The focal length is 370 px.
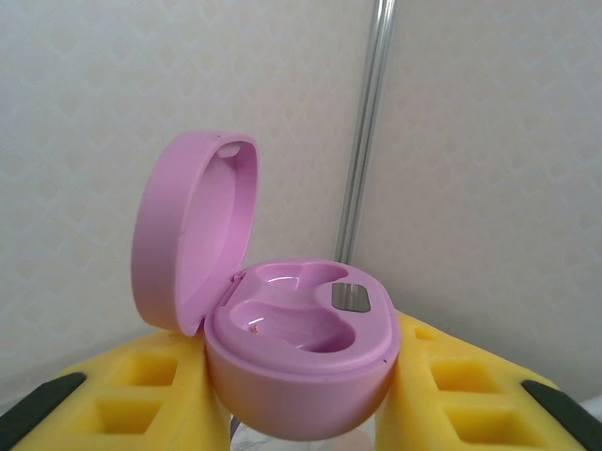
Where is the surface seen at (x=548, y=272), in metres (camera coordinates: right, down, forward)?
(0.476, 0.091, 0.694)

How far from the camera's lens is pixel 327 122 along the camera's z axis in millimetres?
815

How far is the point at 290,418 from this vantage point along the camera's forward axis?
0.062 meters

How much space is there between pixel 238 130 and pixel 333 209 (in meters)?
0.383

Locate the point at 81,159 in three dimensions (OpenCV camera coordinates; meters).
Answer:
(-0.287, -0.087, 0.483)

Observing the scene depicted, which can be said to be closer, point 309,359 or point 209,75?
point 309,359

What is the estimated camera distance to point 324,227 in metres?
0.951

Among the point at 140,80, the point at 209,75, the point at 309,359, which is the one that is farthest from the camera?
the point at 209,75

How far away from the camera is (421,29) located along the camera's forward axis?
0.777 m

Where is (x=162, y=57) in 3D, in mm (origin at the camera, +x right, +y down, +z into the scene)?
(-191, -235, 514)

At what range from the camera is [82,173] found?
0.490 m

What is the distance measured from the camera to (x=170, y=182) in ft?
0.199

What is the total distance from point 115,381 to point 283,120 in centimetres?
69.5

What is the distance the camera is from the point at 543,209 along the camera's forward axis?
2.235 ft

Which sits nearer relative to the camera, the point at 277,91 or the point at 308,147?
the point at 277,91

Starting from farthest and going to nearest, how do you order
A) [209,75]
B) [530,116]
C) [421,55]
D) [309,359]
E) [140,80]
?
[421,55] > [530,116] > [209,75] > [140,80] > [309,359]

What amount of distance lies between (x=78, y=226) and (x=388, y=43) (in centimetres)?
73.3

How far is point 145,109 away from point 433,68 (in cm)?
58.9

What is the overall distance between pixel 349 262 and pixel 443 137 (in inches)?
16.41

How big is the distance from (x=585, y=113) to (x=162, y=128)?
2.261 ft

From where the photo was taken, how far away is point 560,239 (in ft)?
2.200

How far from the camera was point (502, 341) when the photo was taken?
0.777m
